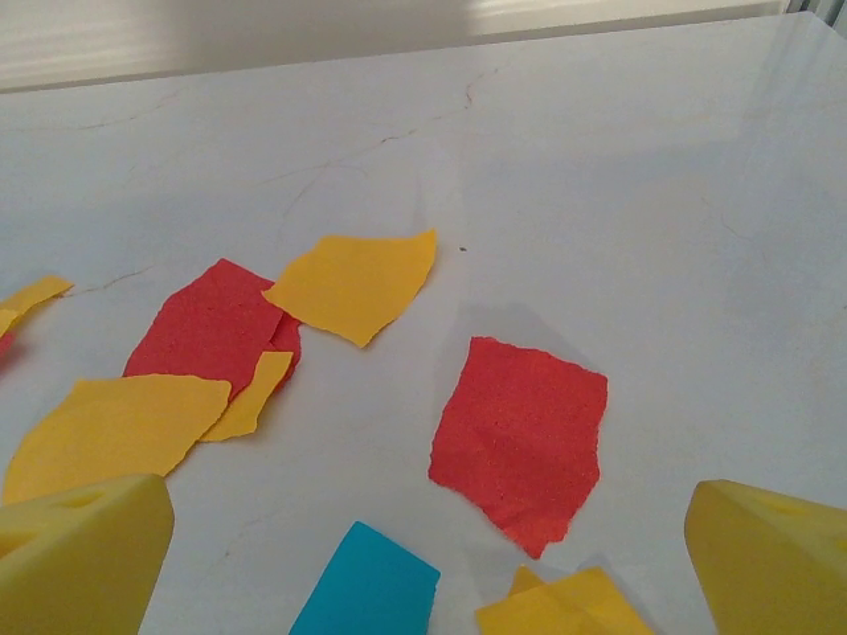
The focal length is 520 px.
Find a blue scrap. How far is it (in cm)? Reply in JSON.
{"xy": [368, 582], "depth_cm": 15.2}
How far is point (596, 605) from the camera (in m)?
0.141
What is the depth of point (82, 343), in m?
0.225
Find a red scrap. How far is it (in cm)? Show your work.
Pixel: (523, 437)
Edges: (442, 416), (598, 478)
Size in the image = √((598 − 442)² + (478 − 416)²) = 168 px
Real size ≈ 5.5 cm
Depth = focal length × real size ÷ size in the image = 520 × 5.5 ÷ 168 = 17.0 cm
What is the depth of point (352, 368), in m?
0.202
